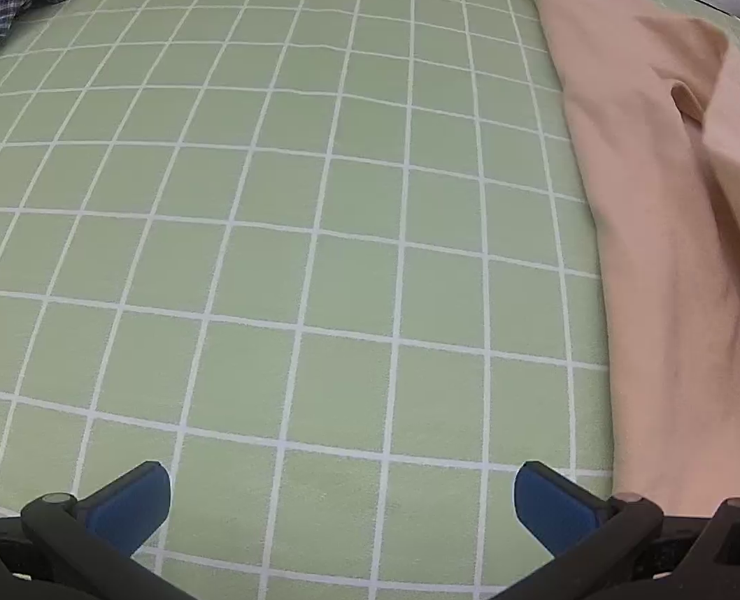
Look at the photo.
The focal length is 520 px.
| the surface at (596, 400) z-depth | 20.4 centimetres |
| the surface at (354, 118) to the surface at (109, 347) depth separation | 7.3 centimetres |
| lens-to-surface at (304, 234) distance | 22.5 centimetres |
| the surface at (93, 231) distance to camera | 21.5 centimetres |
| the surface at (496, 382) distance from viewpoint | 20.3 centimetres |
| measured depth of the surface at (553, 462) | 18.9 centimetres |
